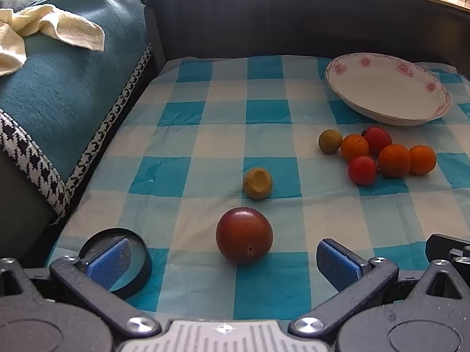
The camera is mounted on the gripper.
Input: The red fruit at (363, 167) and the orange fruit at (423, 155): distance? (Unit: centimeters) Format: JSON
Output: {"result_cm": 7.2}
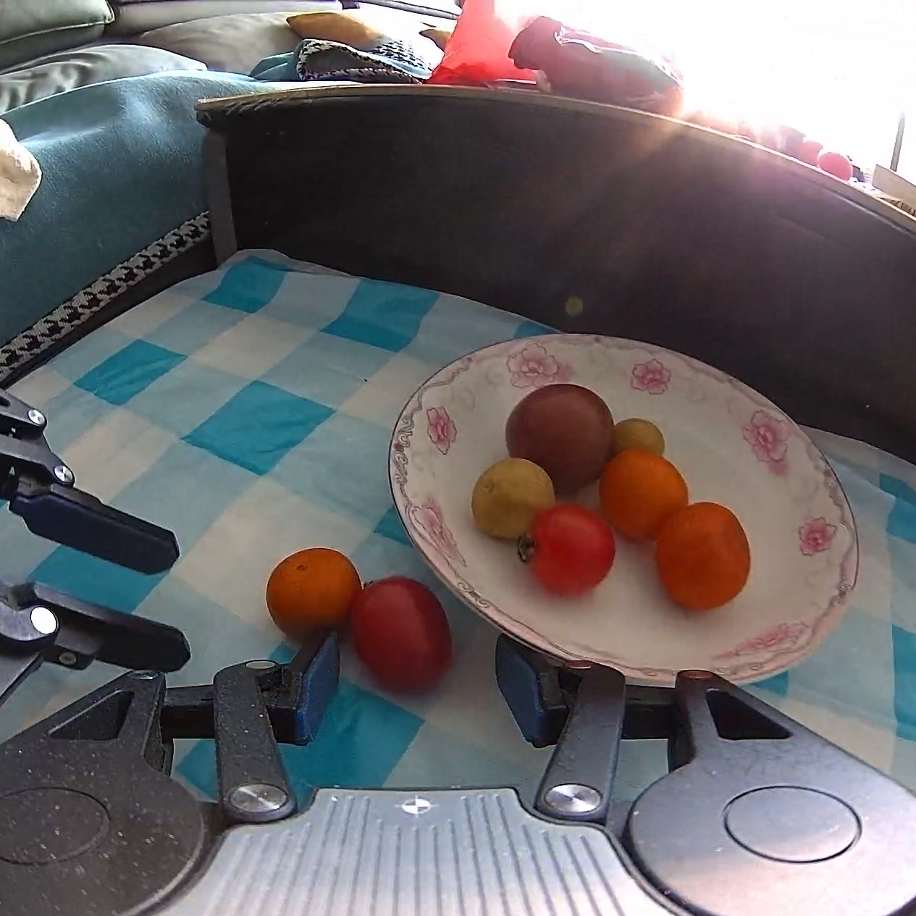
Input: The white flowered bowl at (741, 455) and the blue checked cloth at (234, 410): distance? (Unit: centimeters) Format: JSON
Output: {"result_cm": 24.2}
